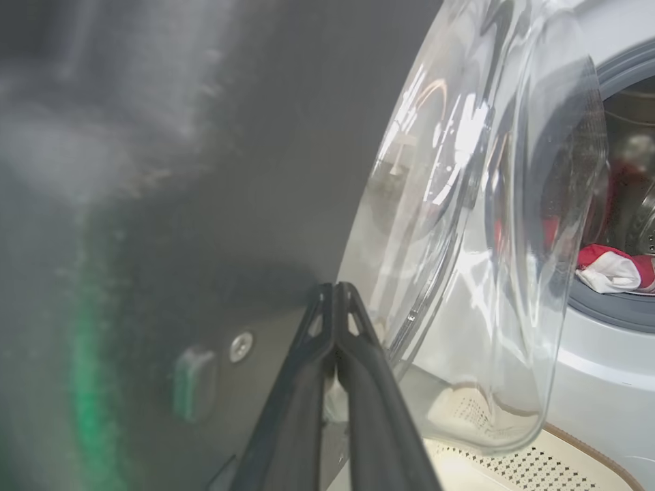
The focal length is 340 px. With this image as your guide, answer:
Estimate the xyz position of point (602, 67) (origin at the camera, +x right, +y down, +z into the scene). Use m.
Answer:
(0.282, -0.182, 0.318)

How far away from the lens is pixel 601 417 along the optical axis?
1.485ft

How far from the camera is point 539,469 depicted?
48.4 centimetres

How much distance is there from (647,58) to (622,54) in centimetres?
2.1

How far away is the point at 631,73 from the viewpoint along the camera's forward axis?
0.305 meters

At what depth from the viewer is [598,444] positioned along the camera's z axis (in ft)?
1.544

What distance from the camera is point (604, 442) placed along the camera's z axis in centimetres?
46.5

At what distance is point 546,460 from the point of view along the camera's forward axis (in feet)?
1.549

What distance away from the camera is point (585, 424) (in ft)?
1.551

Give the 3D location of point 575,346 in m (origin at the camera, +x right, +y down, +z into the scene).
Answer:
(0.347, 0.142, 0.453)

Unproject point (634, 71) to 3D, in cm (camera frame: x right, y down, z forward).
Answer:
(30.2, -17.1, 30.3)

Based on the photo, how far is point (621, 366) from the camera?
1.393 ft

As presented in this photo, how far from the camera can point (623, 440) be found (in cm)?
44.7
